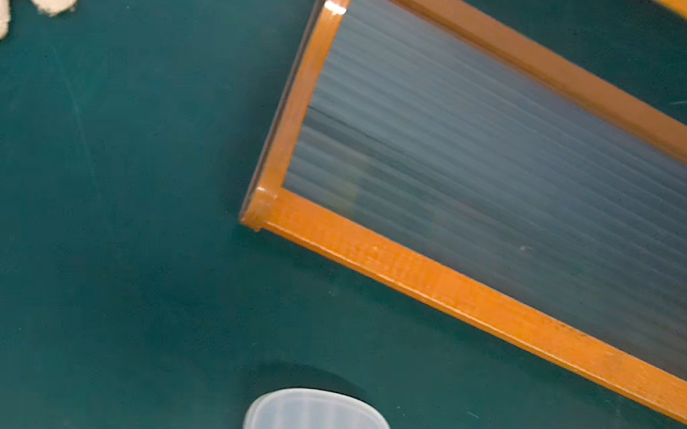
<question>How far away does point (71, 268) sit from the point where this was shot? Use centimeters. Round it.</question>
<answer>20 cm</answer>
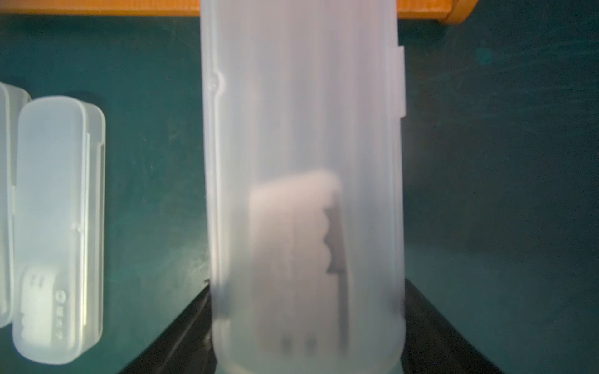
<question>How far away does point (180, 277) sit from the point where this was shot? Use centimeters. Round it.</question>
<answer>18 cm</answer>
